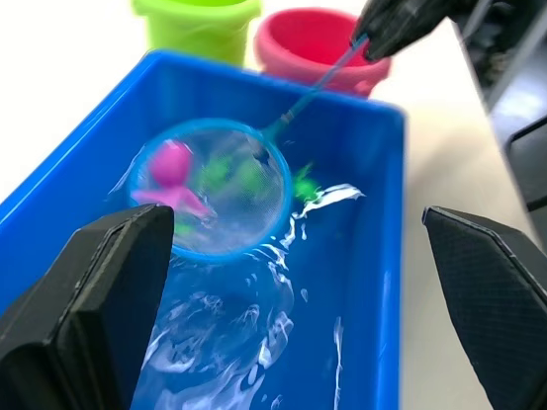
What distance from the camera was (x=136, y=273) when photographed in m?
0.073

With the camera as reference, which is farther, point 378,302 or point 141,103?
point 141,103

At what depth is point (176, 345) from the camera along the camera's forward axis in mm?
203

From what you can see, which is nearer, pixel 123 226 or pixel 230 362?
pixel 123 226

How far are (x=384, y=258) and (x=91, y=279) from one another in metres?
0.147

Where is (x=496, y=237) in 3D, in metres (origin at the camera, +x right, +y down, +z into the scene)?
(0.041, 0.006, 0.070)

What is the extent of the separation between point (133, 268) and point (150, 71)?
0.216 metres

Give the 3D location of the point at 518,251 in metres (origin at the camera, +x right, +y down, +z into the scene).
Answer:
(0.043, 0.008, 0.067)

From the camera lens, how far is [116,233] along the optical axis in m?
0.072

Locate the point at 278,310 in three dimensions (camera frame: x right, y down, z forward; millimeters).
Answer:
(3, 59, 219)

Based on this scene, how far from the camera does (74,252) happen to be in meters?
0.067

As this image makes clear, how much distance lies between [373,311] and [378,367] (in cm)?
2.8

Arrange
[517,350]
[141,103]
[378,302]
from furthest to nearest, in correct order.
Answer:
[141,103] → [378,302] → [517,350]

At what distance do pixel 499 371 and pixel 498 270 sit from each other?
0.018 m

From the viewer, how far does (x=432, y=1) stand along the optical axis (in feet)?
0.594

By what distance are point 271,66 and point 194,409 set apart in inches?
9.02

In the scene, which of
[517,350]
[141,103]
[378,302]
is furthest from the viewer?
[141,103]

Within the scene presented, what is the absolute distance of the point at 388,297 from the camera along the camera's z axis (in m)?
0.170

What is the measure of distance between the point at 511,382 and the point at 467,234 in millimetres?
28

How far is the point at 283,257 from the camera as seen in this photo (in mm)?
236

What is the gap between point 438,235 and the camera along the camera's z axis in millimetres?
93

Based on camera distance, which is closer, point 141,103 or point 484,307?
point 484,307

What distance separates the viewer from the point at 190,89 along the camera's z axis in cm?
27.7
